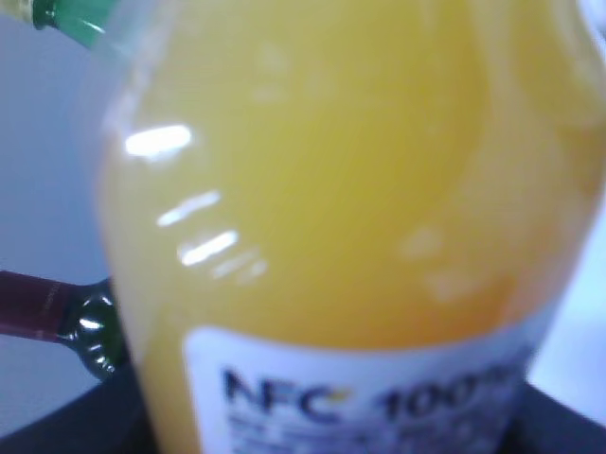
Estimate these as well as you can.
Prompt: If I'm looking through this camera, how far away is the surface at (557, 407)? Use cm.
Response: The surface at (557, 407) sits about 7.4 centimeters away.

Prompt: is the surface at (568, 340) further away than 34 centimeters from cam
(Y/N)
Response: N

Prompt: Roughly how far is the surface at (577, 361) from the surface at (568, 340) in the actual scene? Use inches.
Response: About 0.3 inches.

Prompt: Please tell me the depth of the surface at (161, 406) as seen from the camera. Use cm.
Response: The depth is 7.4 centimeters.

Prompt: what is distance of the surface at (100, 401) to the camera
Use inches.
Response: It's about 2.9 inches away.

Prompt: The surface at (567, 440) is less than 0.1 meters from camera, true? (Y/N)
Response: Y

